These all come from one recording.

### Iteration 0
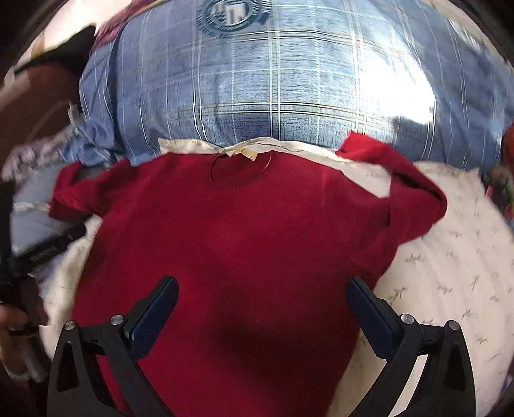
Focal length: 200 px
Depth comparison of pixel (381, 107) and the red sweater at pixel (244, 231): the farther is pixel (381, 107).
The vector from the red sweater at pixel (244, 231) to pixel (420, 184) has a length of 10 inches.
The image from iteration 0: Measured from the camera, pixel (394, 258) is 6 inches away.

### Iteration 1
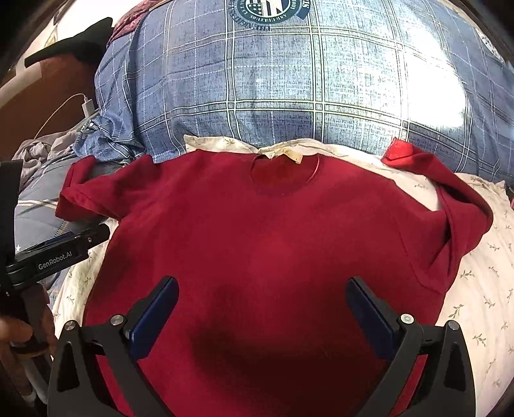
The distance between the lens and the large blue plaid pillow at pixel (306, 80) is 11 inches.
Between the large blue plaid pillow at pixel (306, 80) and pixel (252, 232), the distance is 12 inches.
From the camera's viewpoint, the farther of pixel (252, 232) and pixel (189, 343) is pixel (252, 232).

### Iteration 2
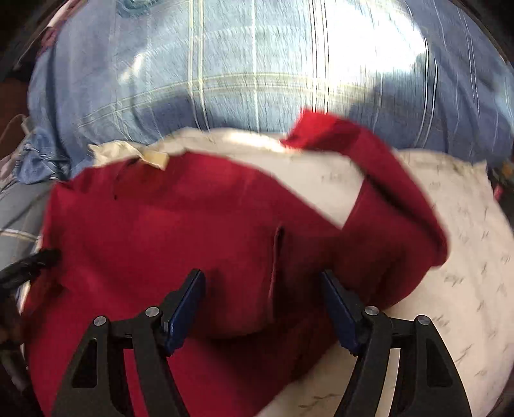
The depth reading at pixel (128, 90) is 9 inches.

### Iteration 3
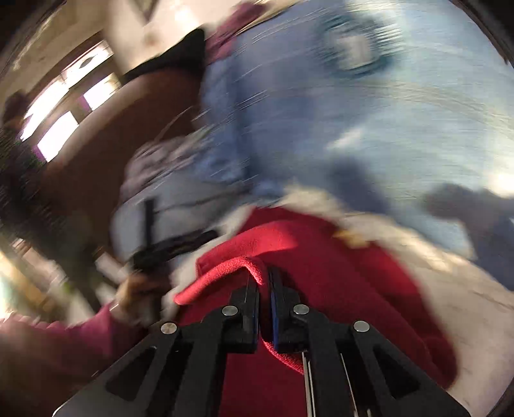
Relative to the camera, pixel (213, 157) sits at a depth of 24 inches.
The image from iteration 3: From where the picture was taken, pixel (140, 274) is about 11 inches away.
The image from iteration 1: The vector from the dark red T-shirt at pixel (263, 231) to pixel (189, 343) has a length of 5 inches.
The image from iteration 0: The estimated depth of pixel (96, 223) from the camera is 11 inches.
